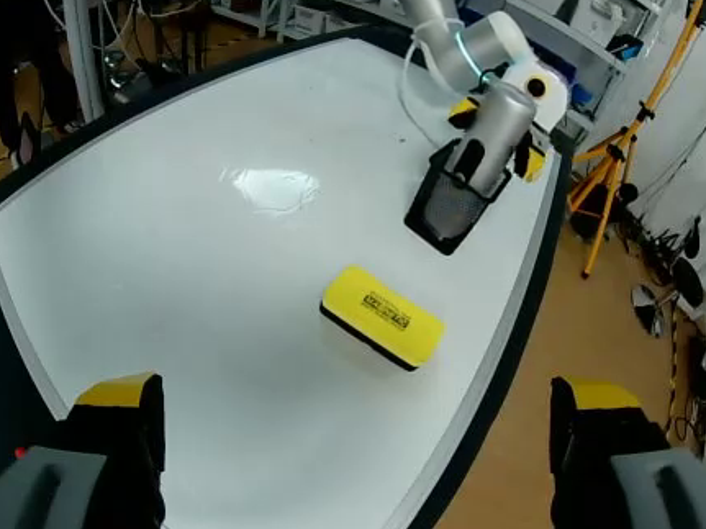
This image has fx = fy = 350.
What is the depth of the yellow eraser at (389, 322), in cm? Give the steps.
Real span ≈ 10.8 cm
Edges: (331, 284), (432, 351)
Apparent span = √((432 - 331)² + (351 - 284)²) = 121 px
Distance = focal length × real span / apparent span = 350 × 10.8 / 121 = 31.2 cm
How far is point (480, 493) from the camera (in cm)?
83.3
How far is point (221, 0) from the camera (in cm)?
261.7
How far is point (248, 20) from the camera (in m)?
2.515
